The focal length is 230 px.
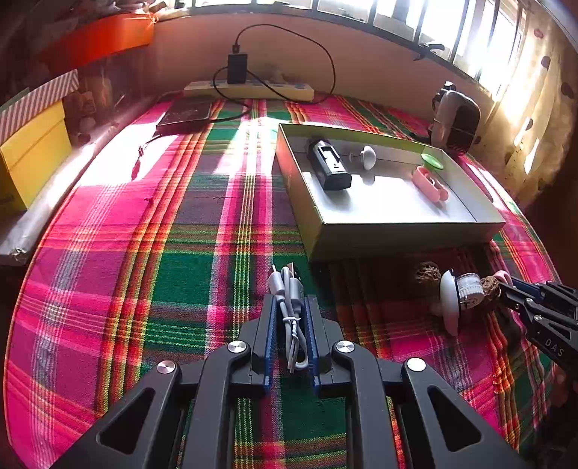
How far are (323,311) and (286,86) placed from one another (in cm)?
43.3

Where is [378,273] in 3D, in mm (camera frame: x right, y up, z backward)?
(64, -28, -156)

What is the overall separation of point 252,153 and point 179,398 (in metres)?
0.231

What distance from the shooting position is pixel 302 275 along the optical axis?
148 millimetres

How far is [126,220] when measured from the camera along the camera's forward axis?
0.157 m

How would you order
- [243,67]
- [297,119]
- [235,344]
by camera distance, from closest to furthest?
[235,344] → [297,119] → [243,67]

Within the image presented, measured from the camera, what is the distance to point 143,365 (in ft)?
0.307

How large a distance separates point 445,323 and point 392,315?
3.9 cm

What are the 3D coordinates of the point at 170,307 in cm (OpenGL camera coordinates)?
(-7.1, -4.3, -12.0)

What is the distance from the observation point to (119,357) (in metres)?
0.092

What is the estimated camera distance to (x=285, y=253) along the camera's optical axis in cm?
15.7

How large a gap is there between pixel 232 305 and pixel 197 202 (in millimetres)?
95

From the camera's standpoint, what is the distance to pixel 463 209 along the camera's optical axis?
238 mm

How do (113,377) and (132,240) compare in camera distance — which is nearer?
(113,377)

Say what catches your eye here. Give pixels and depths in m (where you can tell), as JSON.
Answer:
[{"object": "bundled white cable", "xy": [288, 310]}, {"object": "plaid cloth", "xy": [183, 273], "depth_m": 0.137}]

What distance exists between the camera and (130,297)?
0.118 metres

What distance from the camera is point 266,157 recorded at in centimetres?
23.5
